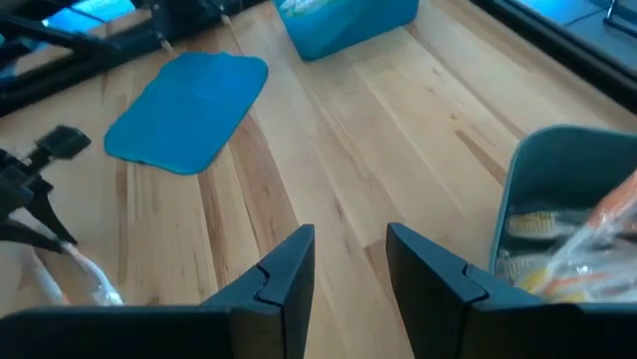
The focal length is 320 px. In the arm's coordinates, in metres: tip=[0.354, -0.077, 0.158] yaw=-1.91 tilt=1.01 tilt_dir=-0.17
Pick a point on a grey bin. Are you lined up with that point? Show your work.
Grey bin: at (567, 199)
Spot straight below the gripper: (396, 332)
Offset right in the image ≈ 0.142 m
Offset up in the image ≈ 0.084 m
Image right, in the arm's axes = (cos(yaw), sin(yaw)) = (cos(-1.91), sin(-1.91)) = (-0.333, -0.943)
Image up, in the arm's axes = (-sin(yaw), cos(yaw)) = (0.943, -0.333)
Move = offset right × image right + offset up × image up = 0.142 × (-0.333, -0.943) + 0.084 × (0.943, -0.333) = (0.032, -0.162) m
Target = tip + move = (0.354, -0.077) + (0.032, -0.162) = (0.386, -0.239) m
Distance to move = √(0.032² + (-0.162)²) = 0.165 m
Lined up (within 0.02 m)? 0.165 ≥ 0.02, so no
